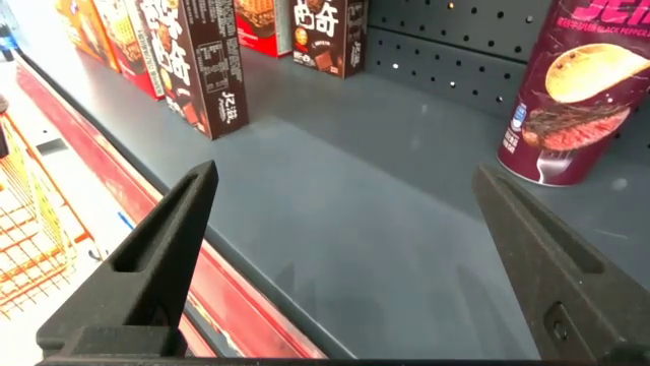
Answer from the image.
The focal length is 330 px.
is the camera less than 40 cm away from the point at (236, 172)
Yes.
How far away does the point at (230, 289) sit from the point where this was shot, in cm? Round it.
23 cm.
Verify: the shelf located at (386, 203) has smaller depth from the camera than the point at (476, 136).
Yes.
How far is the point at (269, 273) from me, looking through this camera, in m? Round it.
0.22 m.
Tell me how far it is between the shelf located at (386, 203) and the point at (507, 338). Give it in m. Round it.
0.12 m.
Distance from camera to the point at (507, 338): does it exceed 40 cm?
No.
